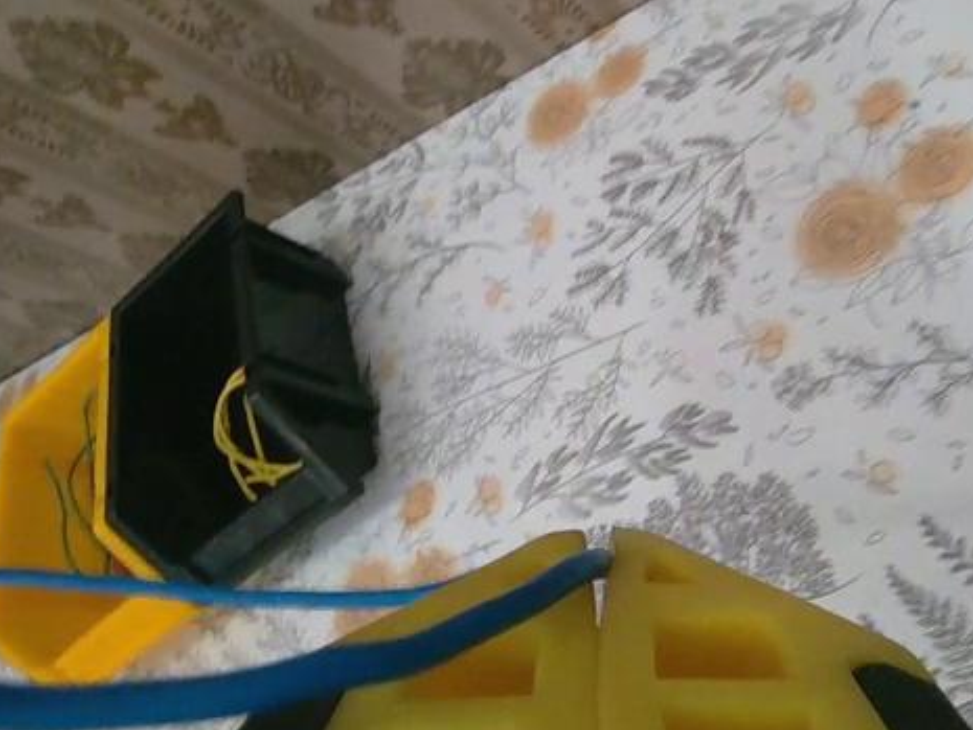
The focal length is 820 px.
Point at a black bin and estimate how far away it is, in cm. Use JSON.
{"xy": [243, 298], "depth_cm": 40.4}
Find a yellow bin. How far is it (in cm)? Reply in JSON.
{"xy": [59, 636], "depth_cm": 45.8}
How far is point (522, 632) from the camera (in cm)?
7.2
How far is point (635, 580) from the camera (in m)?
0.078
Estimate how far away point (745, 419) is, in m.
0.314
